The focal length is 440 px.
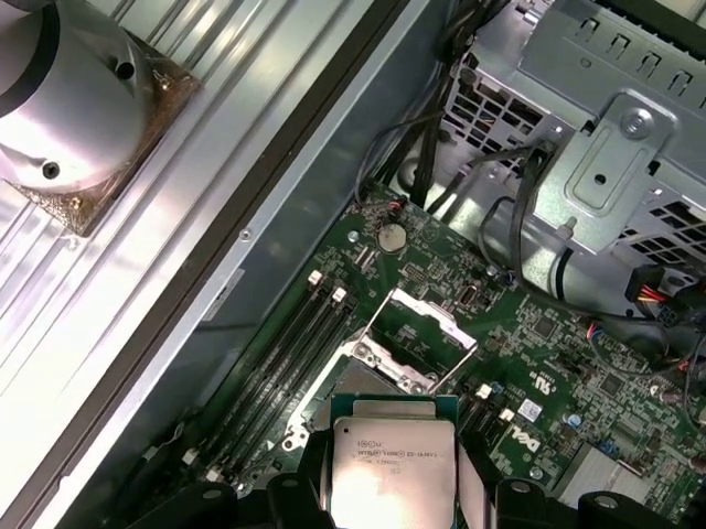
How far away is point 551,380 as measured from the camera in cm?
29.9

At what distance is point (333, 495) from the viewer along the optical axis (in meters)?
0.15

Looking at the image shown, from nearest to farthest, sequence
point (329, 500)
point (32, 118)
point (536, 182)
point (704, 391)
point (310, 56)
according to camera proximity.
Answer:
point (329, 500) → point (536, 182) → point (32, 118) → point (704, 391) → point (310, 56)

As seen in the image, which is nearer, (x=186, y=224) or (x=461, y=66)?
(x=461, y=66)

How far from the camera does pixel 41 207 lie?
35.3 cm

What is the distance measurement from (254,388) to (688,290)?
0.27m

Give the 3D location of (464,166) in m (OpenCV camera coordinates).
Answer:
(0.086, -0.080, 0.330)

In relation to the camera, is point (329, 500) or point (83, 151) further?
point (83, 151)

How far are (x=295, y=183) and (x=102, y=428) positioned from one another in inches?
4.65

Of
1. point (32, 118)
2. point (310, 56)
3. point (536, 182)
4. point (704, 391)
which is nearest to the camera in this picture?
point (536, 182)

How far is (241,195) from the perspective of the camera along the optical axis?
0.17 metres

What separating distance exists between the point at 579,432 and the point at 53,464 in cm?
30.1

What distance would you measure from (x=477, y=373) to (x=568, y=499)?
0.10 meters

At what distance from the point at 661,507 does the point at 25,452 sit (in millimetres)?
463

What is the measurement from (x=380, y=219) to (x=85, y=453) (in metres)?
0.22

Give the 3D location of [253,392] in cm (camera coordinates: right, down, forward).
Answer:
(-6.8, 8.4, 30.4)

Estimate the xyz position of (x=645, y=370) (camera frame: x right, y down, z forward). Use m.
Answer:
(0.201, 0.067, 0.295)

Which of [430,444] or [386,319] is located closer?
[430,444]

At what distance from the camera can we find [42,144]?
11.56 inches

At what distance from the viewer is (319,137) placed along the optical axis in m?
0.17

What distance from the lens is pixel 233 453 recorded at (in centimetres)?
30.3

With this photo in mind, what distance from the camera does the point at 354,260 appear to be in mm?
314

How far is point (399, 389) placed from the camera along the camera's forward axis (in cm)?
29.8
